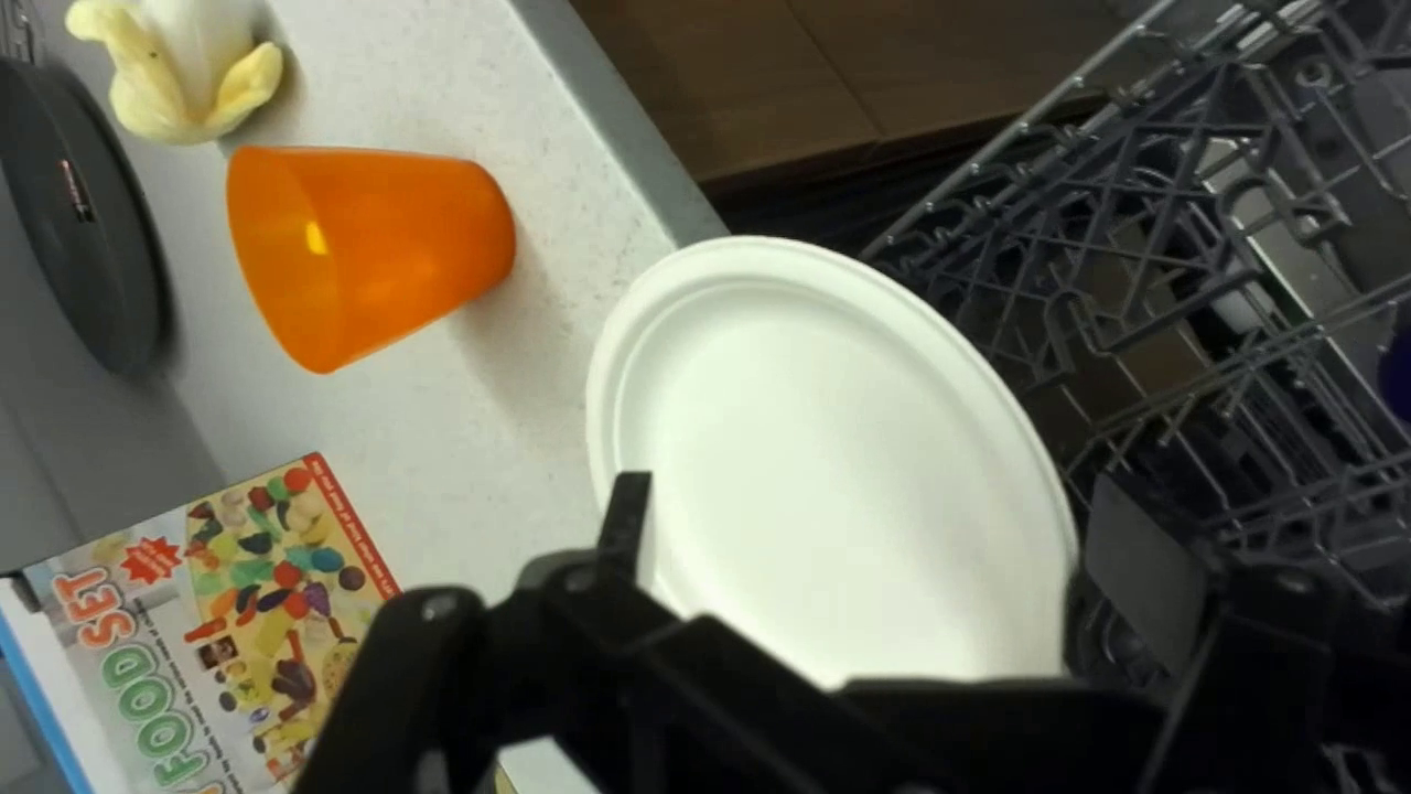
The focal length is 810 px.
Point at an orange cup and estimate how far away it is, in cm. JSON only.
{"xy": [376, 253], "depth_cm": 26.5}
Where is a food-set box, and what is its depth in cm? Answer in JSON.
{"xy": [254, 617], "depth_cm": 47.7}
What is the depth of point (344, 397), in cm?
48.6
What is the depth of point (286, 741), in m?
0.457
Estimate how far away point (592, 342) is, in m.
0.310
